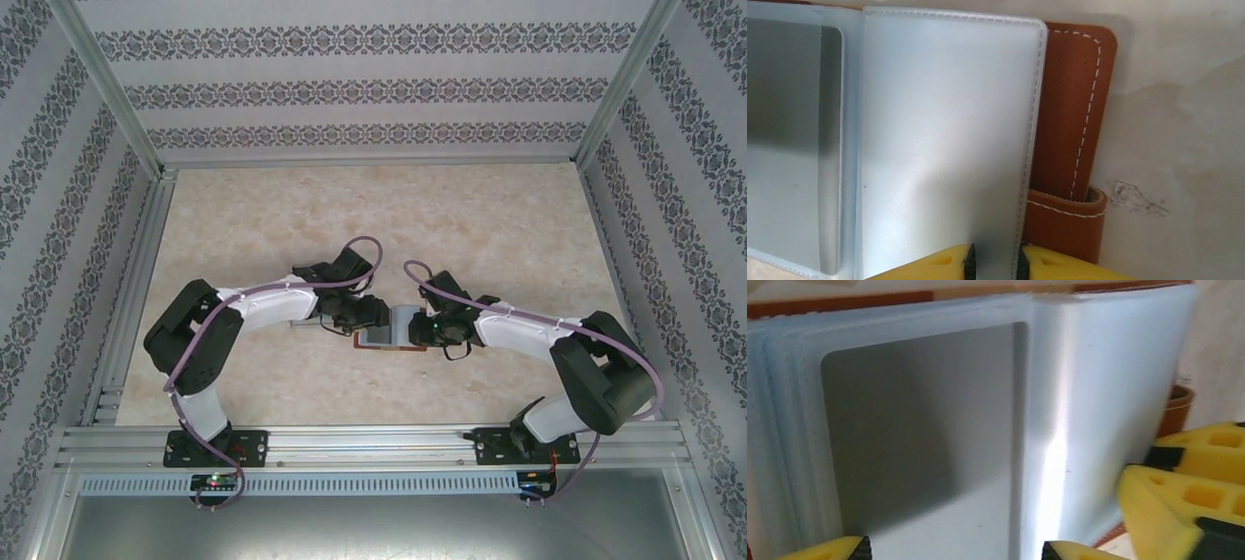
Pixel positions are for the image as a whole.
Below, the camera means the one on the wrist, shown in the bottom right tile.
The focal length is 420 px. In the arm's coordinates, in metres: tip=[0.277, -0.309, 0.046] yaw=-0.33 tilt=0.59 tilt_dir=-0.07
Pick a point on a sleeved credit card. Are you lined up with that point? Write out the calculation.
Sleeved credit card: pixel (928, 458)
Going straight down, the gripper lands at: (925, 527)
Offset right in the image ≈ 0.001 m
Offset up in the image ≈ 0.019 m
Image right, in the arm's axes = (cos(yaw), sin(yaw)) = (cos(-0.33), sin(-0.33)) = (0.946, -0.324)
Image up, in the arm's axes = (-sin(yaw), cos(yaw)) = (0.324, 0.946)
Move = offset right × image right + offset up × image up = 0.001 × (0.946, -0.324) + 0.019 × (0.324, 0.946) = (0.007, 0.018) m
Goal = tip + move = (0.277, -0.309) + (0.007, 0.018) = (0.284, -0.291) m
Length of the move = √(0.007² + 0.018²) = 0.019 m
Lined up (within 0.02 m)? 0.019 < 0.02, so yes
